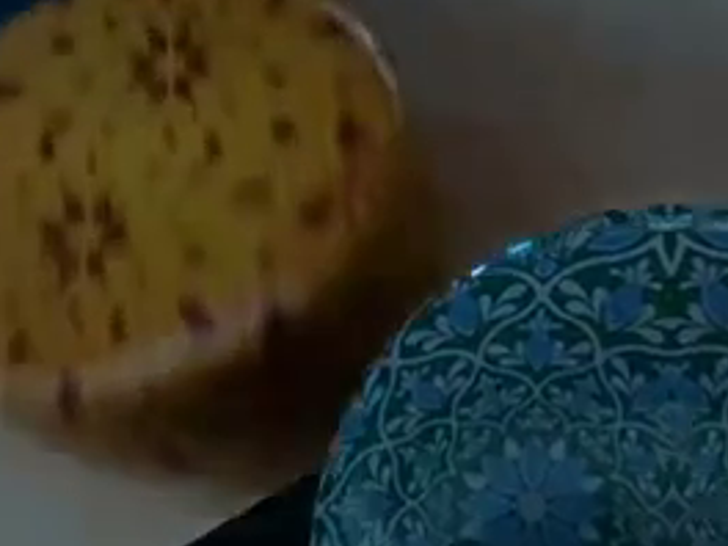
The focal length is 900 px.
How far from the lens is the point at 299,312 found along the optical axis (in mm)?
99

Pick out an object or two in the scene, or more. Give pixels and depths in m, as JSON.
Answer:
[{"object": "blue patterned round tin", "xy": [685, 511], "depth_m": 0.066}, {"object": "yellow patterned round tin", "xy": [133, 180], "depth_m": 0.108}]

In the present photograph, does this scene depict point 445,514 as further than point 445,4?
No

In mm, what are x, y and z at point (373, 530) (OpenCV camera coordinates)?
(1, 21, 73)

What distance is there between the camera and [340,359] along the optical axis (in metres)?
0.109

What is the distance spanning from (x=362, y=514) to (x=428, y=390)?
1.1 centimetres

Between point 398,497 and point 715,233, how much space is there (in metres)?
0.035

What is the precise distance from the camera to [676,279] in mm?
72

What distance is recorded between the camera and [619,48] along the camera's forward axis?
0.488 ft

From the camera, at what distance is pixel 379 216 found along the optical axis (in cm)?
10.2

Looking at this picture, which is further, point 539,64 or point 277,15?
point 539,64

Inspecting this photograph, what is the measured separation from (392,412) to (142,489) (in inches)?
2.69

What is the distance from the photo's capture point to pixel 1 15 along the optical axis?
149 millimetres

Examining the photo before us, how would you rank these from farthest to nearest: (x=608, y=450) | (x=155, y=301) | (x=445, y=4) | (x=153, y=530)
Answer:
1. (x=445, y=4)
2. (x=153, y=530)
3. (x=155, y=301)
4. (x=608, y=450)

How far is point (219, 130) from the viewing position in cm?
10.8

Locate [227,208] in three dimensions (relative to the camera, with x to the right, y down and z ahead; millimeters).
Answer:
(-14, -7, 103)

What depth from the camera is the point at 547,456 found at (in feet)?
0.229
